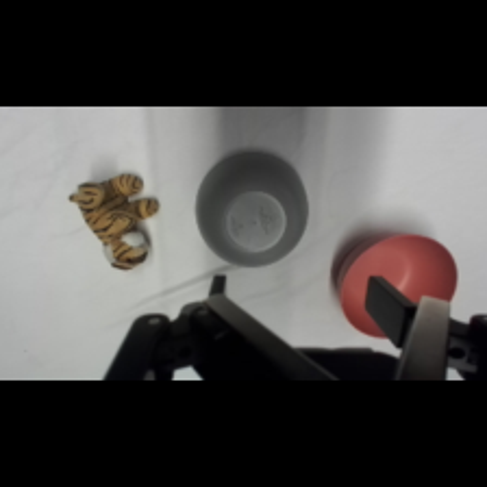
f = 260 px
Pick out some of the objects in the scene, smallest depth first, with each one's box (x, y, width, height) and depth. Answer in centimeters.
- gray bowl: [196, 152, 113, 115]; 35.3 cm
- tiger plush toy: [70, 174, 89, 96]; 35.6 cm
- red bowl: [337, 235, 120, 102]; 44.5 cm

